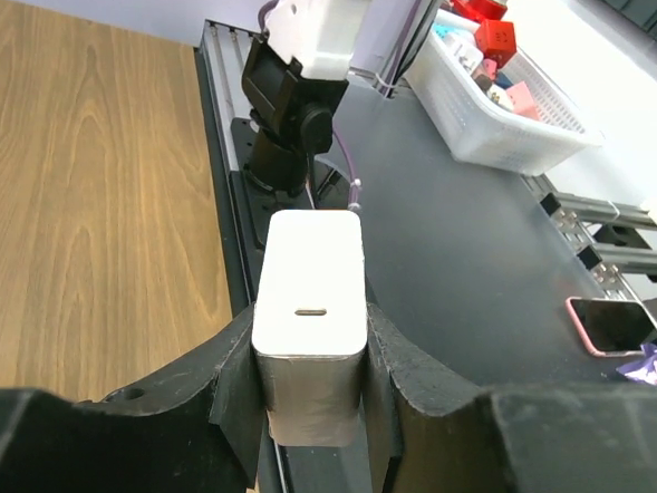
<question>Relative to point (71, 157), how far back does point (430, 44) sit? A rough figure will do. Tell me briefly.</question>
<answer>12 in more distance.</answer>
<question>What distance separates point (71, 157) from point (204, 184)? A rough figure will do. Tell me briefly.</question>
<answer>Approximately 5 in.</answer>
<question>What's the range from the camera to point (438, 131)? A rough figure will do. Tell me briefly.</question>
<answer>Approximately 28 in.</answer>
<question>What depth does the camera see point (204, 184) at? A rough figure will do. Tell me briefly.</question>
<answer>Estimated at 17 in.</answer>
